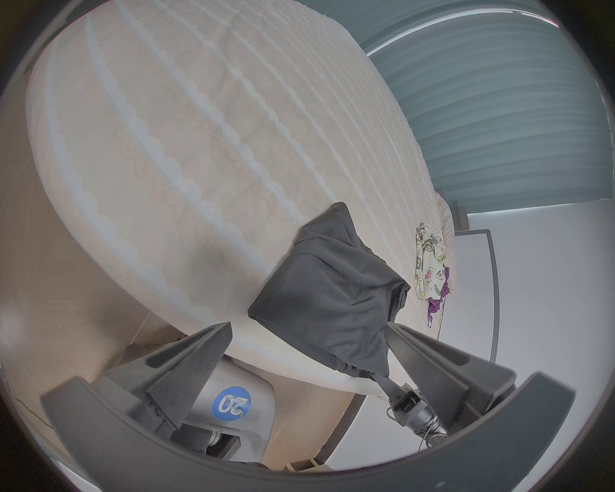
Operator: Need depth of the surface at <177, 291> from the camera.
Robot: 4.6 inches.
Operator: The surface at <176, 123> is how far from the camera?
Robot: 4.5 inches.
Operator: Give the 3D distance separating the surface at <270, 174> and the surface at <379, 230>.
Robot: 10.7 inches.
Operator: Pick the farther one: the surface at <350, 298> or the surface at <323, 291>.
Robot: The surface at <350, 298>.
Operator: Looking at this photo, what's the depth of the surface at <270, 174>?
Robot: 7.4 inches.
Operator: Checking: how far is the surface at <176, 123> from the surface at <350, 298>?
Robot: 11.8 inches.
